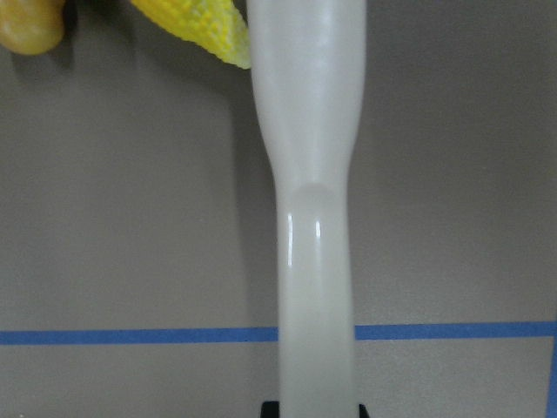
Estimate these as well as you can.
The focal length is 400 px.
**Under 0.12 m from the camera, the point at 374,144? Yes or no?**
no

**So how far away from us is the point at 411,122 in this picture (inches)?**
roughly 9.0 in

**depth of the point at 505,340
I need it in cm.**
roughly 25.2 cm

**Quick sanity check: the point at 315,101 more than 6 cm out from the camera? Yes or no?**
yes

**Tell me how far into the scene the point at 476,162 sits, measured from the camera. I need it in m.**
roughly 0.230 m

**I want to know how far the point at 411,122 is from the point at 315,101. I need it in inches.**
roughly 4.5 in

